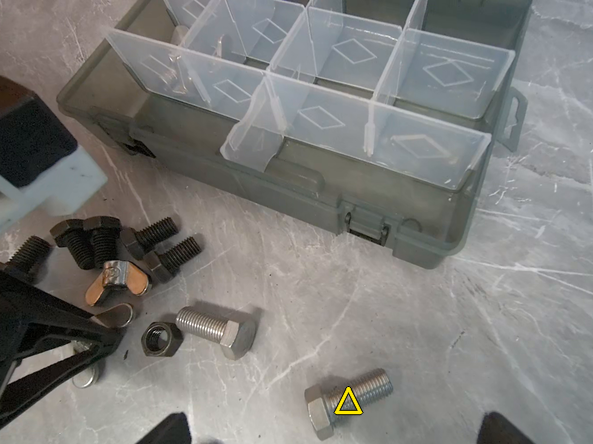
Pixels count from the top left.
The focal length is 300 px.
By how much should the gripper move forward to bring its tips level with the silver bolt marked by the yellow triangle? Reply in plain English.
5.7cm.
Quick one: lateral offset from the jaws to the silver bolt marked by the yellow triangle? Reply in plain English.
Close to 1.0cm right.
